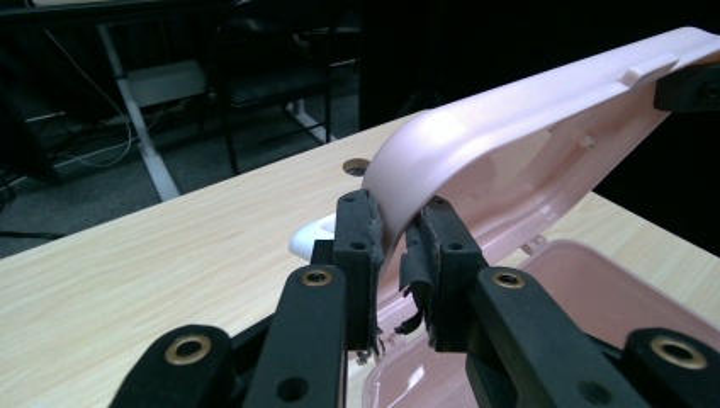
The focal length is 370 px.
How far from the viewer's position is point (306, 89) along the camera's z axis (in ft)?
4.474

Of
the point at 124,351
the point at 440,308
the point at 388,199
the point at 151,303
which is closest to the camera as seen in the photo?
the point at 440,308

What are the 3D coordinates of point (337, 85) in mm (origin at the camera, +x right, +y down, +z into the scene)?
(-150, -778, 2426)

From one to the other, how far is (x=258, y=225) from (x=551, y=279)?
0.335 m

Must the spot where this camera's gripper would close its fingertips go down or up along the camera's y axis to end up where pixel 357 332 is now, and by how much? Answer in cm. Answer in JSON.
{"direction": "down", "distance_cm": 2.0}

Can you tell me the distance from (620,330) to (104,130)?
7.205 feet

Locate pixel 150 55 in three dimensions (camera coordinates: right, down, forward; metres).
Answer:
(-0.962, -0.683, 1.680)

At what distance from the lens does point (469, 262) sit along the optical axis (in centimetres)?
7.5

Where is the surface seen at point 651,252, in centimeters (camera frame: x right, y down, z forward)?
(36.4, 6.0, 45.7)

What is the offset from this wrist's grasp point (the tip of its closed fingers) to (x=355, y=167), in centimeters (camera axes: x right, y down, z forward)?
(-1.6, -6.5, 47.0)

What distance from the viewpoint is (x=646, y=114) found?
0.731 ft

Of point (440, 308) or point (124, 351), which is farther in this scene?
point (124, 351)

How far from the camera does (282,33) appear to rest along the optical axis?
121.9 cm

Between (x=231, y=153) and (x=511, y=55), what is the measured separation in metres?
1.007

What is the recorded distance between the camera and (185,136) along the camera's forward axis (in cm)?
183.2

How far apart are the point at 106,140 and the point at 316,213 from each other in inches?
69.95

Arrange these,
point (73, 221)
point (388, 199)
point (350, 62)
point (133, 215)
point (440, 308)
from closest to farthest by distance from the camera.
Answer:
point (440, 308)
point (388, 199)
point (133, 215)
point (73, 221)
point (350, 62)

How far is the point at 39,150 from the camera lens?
1217mm

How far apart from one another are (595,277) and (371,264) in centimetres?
27.7

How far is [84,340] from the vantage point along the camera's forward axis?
13.63 inches

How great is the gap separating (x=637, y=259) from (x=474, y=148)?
0.479m

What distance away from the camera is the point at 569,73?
124 millimetres

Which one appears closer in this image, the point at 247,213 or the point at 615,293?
the point at 615,293

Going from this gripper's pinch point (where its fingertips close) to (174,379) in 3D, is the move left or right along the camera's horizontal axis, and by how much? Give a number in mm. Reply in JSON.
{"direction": "left", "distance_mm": 35}

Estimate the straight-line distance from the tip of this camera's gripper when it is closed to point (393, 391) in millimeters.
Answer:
162

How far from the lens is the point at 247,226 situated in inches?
18.51
